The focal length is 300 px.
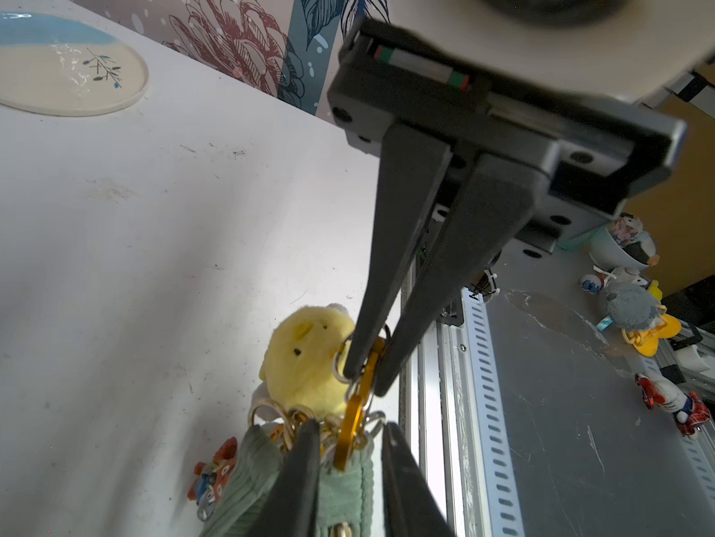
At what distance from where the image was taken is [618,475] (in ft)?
1.286

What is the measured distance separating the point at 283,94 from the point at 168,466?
628 mm

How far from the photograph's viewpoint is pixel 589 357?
0.496 metres

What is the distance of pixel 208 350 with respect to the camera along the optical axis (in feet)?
0.941

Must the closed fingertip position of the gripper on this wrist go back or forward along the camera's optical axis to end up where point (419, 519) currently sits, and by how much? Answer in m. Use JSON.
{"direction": "back", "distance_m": 0.034}

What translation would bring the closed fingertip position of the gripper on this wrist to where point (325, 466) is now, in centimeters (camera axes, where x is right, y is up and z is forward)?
(-1.0, -1.5, 0.9)

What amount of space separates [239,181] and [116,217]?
14.8cm

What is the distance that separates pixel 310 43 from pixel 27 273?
0.537 m

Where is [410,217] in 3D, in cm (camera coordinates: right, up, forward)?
(1.5, 1.4, 9.0)

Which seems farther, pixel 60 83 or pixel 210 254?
pixel 60 83

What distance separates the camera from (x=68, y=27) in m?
0.435

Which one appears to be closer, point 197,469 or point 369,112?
point 369,112

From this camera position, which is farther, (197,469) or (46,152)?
(46,152)

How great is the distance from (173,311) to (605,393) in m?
0.598

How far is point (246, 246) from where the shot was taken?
36.4 centimetres

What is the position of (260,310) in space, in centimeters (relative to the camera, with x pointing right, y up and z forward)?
(-10.6, -4.2, 32.8)

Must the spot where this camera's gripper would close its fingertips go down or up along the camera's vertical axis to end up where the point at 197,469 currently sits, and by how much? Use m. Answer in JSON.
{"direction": "down", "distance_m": 0.098}

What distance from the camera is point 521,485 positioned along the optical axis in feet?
1.099

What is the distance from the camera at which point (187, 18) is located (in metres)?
0.548

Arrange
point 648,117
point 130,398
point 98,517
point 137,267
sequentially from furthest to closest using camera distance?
point 137,267
point 130,398
point 98,517
point 648,117

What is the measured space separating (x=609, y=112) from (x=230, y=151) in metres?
0.458

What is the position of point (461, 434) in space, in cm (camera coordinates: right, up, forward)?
(11.5, -17.1, 33.8)

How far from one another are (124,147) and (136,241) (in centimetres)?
14.2

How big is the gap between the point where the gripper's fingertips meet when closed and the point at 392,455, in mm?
20

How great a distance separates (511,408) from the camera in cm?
38.4

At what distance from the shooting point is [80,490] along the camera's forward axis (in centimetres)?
20.8

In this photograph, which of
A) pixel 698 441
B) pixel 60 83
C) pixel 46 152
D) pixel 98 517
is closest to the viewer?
pixel 98 517
